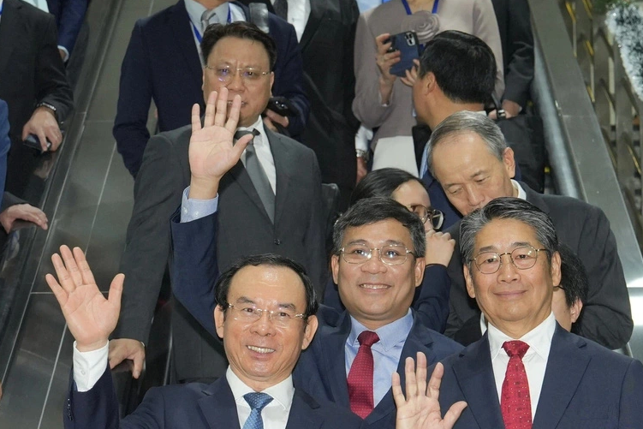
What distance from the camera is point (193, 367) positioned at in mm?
4555

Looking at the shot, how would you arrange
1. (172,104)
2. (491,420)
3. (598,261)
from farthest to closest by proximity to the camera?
(172,104) > (598,261) > (491,420)

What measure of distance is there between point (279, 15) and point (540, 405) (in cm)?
344

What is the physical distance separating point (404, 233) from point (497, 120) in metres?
1.84

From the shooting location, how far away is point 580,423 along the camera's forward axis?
11.2 ft

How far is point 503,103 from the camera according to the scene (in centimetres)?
658

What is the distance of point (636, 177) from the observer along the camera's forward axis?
769 centimetres

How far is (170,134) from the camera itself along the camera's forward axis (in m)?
4.72

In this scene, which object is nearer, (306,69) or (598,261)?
(598,261)

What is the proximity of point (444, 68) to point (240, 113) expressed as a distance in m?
1.04

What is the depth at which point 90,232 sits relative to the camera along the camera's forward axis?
5.63 metres

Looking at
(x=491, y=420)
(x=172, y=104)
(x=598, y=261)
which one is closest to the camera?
(x=491, y=420)

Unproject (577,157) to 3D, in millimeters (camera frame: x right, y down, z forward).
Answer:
(1244, -274, 6562)

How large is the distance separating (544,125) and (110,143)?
221 centimetres

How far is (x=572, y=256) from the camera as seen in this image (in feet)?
13.6

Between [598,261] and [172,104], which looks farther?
[172,104]

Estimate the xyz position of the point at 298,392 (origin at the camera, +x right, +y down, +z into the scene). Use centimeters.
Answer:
(-6, 48, 364)

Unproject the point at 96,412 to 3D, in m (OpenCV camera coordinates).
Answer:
(-0.56, 0.49, 3.34)

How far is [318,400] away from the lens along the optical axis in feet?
11.9

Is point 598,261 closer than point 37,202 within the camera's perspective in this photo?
Yes

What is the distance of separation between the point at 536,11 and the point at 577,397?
15.7 feet

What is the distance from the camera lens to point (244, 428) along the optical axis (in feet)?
11.7

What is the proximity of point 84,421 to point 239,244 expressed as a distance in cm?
141
